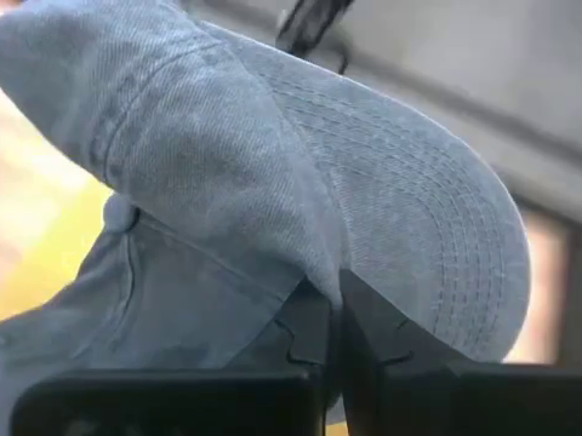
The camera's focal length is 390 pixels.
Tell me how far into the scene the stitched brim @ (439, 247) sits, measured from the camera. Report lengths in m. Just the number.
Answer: 0.123
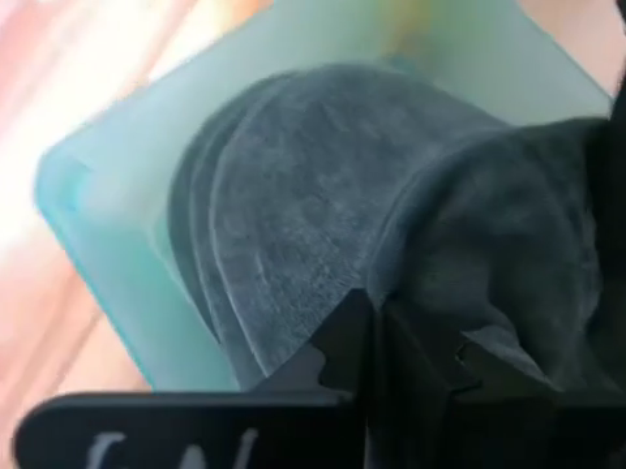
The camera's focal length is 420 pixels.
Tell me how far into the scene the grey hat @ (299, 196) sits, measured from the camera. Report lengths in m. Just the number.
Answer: 0.143
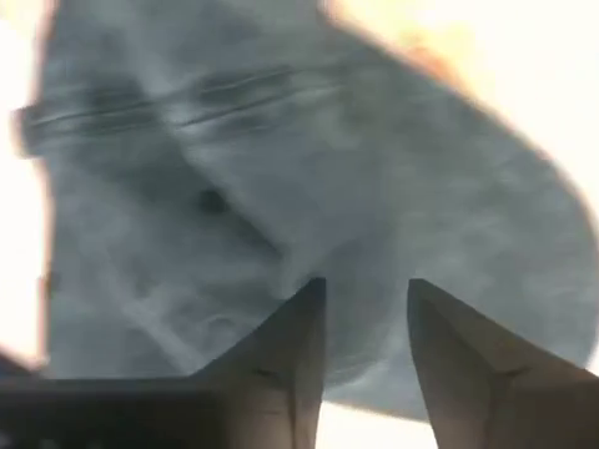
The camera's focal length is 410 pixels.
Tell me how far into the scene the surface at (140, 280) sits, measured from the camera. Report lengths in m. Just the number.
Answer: 0.184
